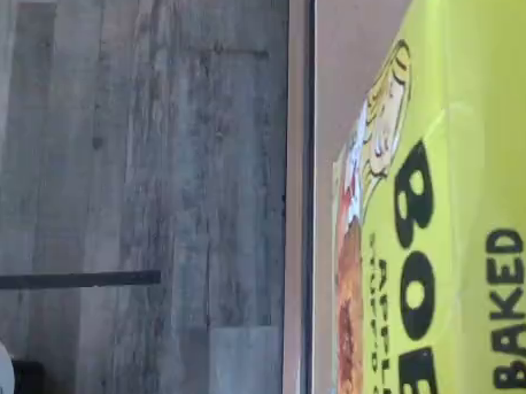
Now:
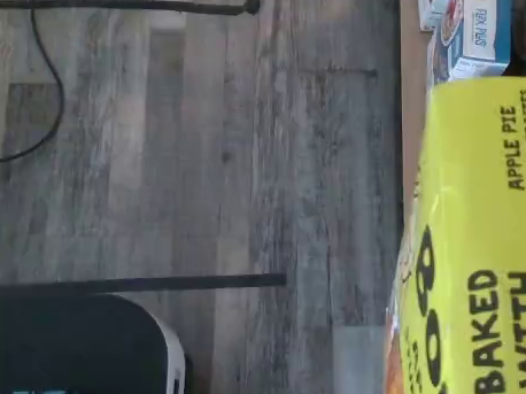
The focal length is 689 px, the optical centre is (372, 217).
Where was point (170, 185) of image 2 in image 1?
[34, 174]
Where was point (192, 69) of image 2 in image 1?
[62, 46]
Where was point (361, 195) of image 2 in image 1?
[246, 186]
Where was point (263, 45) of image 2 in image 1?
[143, 20]
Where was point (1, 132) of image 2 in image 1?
out of view
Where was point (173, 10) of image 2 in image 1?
out of view
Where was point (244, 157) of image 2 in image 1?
[117, 144]
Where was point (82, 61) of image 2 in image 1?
out of view
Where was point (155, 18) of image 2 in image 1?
out of view
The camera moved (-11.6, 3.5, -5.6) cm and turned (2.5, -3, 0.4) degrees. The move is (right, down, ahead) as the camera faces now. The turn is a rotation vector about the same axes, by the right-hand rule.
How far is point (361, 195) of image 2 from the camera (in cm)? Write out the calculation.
Match in image 1: (246, 186)
Lens distortion: small
Without the rotation = (246, 186) rotated by (-2.5, 3, -0.4) degrees = (283, 217)
Disparity in x = 283 − 361 = -78 px
Pixels from centre = 283 − 372 = -89 px
Depth = (focal length × move right − pixels from centre × move ahead) / disparity = (689 × (-11.6) − (-89) × (-5.6)) / (-78) = (-7992.4 − 498.4) / (-78) = -8490.8 / (-78) = 108.9 cm
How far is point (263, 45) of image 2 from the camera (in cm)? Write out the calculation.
Match in image 1: (143, 20)
Lens distortion: small
Without the rotation = (143, 20) rotated by (-2.5, 3, -0.4) degrees = (184, 56)
Disparity in x = 184 − 263 = -79 px
Pixels from centre = 184 − 372 = -188 px
Depth = (focal length × move right − pixels from centre × move ahead) / disparity = (689 × (-11.6) − (-188) × (-5.6)) / (-79) = (-7992.4 − 1052.8) / (-79) = -9045.2 / (-79) = 114.5 cm
